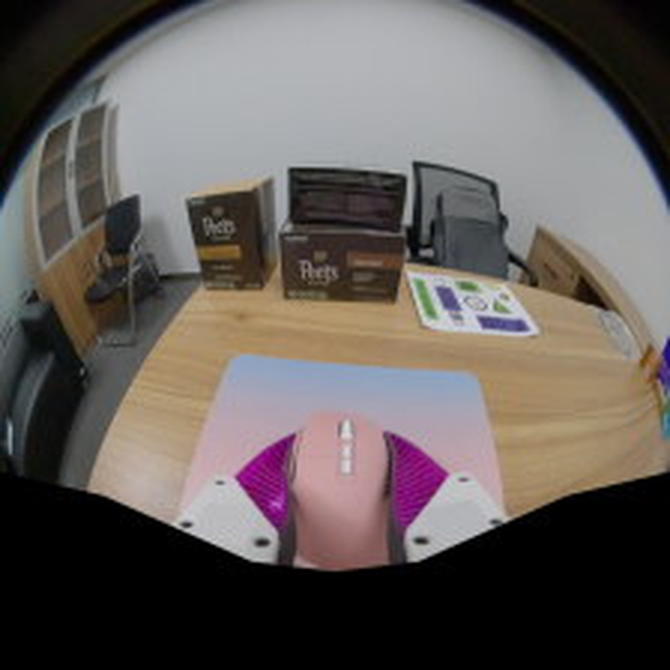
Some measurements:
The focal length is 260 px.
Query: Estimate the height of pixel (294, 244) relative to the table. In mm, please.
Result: roughly 83 mm
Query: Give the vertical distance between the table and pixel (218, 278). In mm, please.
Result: roughly 23 mm
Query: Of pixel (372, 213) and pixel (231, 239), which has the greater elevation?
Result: pixel (372, 213)
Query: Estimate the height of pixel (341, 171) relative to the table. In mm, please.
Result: roughly 168 mm
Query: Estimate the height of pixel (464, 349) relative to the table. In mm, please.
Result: roughly 0 mm
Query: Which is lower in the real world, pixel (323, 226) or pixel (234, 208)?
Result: pixel (323, 226)
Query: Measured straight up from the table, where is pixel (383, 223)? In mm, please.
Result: roughly 107 mm
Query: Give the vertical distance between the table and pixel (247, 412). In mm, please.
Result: roughly 0 mm
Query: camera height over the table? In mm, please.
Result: roughly 204 mm
